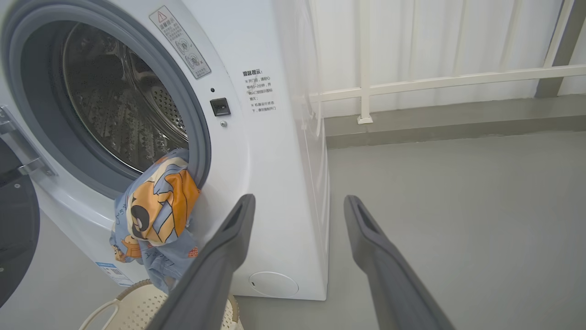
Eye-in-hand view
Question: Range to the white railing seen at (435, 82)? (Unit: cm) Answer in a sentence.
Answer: Measured from the camera, the white railing seen at (435, 82) is 87.2 centimetres away.

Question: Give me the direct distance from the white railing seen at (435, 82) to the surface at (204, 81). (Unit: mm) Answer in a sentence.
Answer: Measured in 3D, the distance from the white railing seen at (435, 82) to the surface at (204, 81) is 926 millimetres.

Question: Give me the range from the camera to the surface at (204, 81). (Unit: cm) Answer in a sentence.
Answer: The estimated depth of the surface at (204, 81) from the camera is 26.2 centimetres.

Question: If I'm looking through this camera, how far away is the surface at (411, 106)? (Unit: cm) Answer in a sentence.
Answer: The camera is separated from the surface at (411, 106) by 100.5 centimetres.

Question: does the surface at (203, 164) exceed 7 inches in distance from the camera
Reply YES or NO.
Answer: YES

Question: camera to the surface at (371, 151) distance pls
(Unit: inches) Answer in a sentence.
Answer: The surface at (371, 151) lies at roughly 34.9 inches from the camera.

